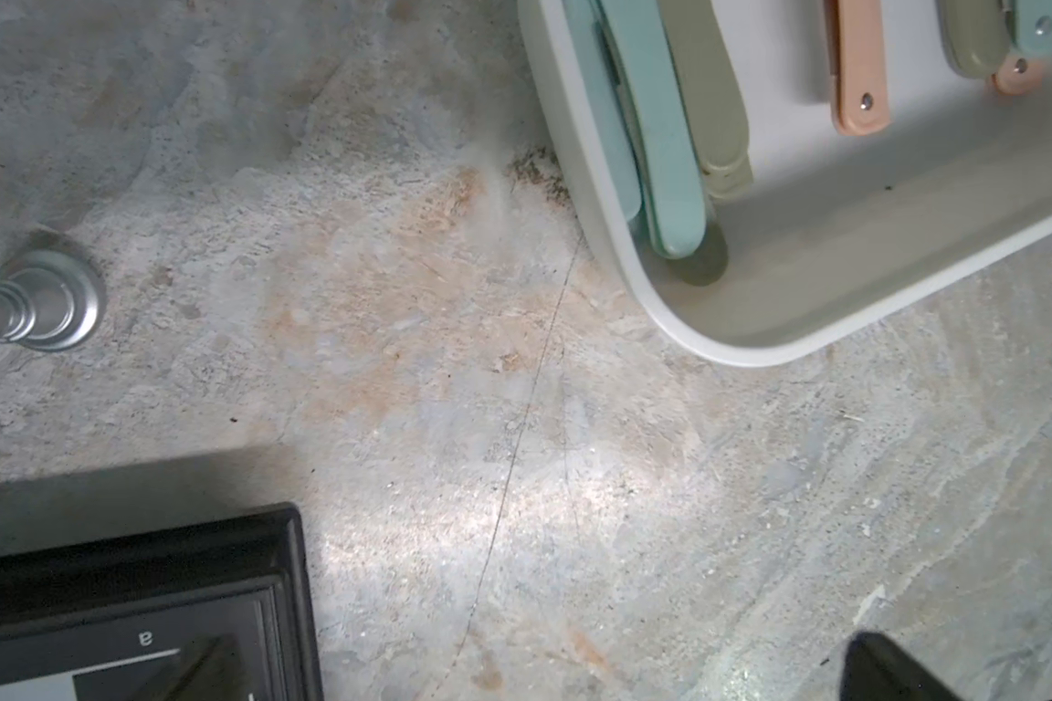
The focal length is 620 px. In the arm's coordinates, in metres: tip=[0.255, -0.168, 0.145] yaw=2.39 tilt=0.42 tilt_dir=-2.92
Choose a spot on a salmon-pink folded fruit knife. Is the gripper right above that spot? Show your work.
Salmon-pink folded fruit knife: pixel (854, 32)
Where the gripper would land: (444, 410)
Error right in the image: about 0.147 m
Error up in the image: about 0.129 m
Image right, in the arm's axes = (cos(yaw), sin(yaw)) = (cos(2.39), sin(2.39)) = (-0.731, 0.683)
Image up, in the arm's axes = (-sin(yaw), cos(yaw)) = (-0.683, -0.731)
Move = error right * image right + error up * image up = 0.147 * (-0.731, 0.683) + 0.129 * (-0.683, -0.731) = (-0.196, 0.006) m
New position = tip + move = (0.255, -0.168) + (-0.196, 0.006) = (0.059, -0.162) m
Distance to move = sqrt((-0.196)^2 + 0.006^2) = 0.196 m
Lined up (within 0.02 m)? 0.196 >= 0.02, so no
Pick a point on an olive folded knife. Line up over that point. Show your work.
Olive folded knife: pixel (970, 15)
Where the gripper would land: (444, 410)
Error right in the image: about 0.208 m
Error up in the image: about 0.141 m
Image right, in the arm's axes = (cos(yaw), sin(yaw)) = (cos(2.39), sin(2.39)) = (-0.731, 0.683)
Image up, in the arm's axes = (-sin(yaw), cos(yaw)) = (-0.683, -0.731)
Move = error right * image right + error up * image up = 0.208 * (-0.731, 0.683) + 0.141 * (-0.683, -0.731) = (-0.248, 0.039) m
New position = tip + move = (0.255, -0.168) + (-0.248, 0.039) = (0.007, -0.129) m
Distance to move = sqrt((-0.248)^2 + 0.039^2) = 0.251 m
Lined up before the move (within 0.02 m)? 0.251 >= 0.02, so no
